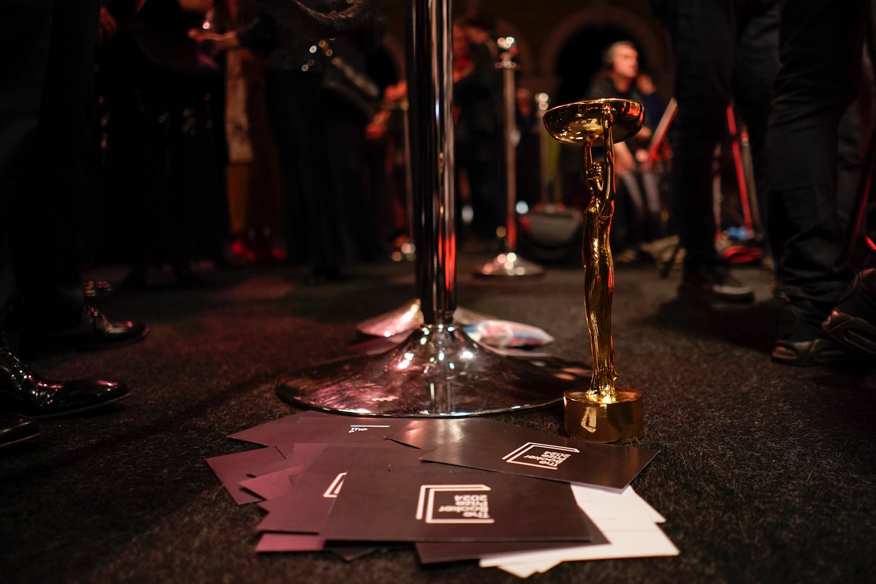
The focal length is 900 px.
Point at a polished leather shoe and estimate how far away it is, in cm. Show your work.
Location: (96, 333)
Edge pixels: (32, 340), (148, 328)
Size in pixels = √((148 − 32)² + (340 − 328)²) = 117 px
Physical size ≈ 17.4 cm
Distance from the camera = focal length × physical size / size in pixels = 900 × 17.4 / 117 = 133.8 cm
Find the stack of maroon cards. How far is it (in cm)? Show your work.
Location: (420, 485)
Edge pixels: (214, 471), (627, 485)
Size in pixels = √((627 − 214)² + (485 − 471)²) = 413 px
Physical size ≈ 33.4 cm
Distance from the camera = focal length × physical size / size in pixels = 900 × 33.4 / 413 = 72.8 cm
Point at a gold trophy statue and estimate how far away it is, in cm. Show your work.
Location: (602, 393)
Edge pixels: (594, 102), (604, 440)
Size in pixels = √((604 − 594)² + (440 − 102)²) = 338 px
Physical size ≈ 30.9 cm
Distance from the camera = focal length × physical size / size in pixels = 900 × 30.9 / 338 = 82.3 cm
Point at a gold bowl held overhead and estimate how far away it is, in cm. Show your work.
Location: (591, 121)
Edge pixels: (545, 124), (644, 116)
Size in pixels = √((644 − 545)² + (124 − 116)²) = 99 px
Physical size ≈ 8.9 cm
Distance from the camera = focal length × physical size / size in pixels = 900 × 8.9 / 99 = 80.9 cm
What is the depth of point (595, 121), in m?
0.80
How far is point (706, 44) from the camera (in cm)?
145.0
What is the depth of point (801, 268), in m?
1.15
